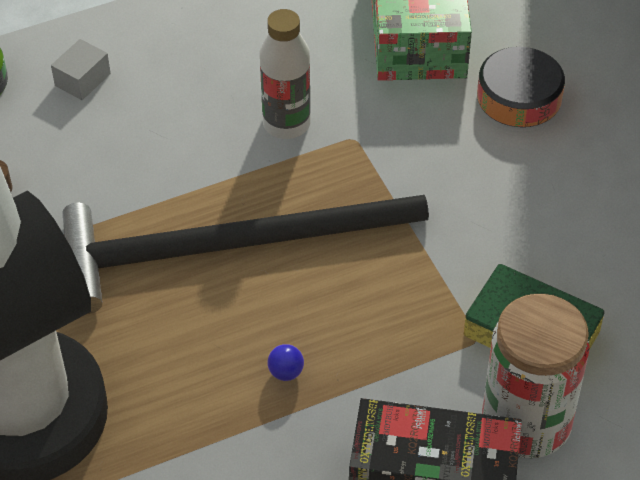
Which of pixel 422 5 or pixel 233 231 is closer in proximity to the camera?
pixel 233 231

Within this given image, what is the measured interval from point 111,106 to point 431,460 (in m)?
0.546

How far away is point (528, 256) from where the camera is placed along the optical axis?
1484 mm

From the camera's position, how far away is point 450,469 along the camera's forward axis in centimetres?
125.8

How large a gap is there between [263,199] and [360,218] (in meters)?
0.103

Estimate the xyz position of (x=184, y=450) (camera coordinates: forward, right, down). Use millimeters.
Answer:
(1357, -115, 178)

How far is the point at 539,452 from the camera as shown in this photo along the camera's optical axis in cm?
133.7

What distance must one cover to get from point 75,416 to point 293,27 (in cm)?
41.2

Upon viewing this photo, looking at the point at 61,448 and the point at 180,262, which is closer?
the point at 61,448

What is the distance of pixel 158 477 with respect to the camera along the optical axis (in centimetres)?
134.1

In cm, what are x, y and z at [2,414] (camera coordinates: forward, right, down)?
(130.0, -25.8, 14.2)

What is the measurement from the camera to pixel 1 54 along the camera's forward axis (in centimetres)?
160.4

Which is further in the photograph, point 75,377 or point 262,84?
point 262,84

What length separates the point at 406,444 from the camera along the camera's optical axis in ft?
4.174

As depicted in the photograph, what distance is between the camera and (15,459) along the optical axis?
131.2 centimetres

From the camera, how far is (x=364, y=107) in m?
1.601

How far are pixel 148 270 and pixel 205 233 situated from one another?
6.3 cm
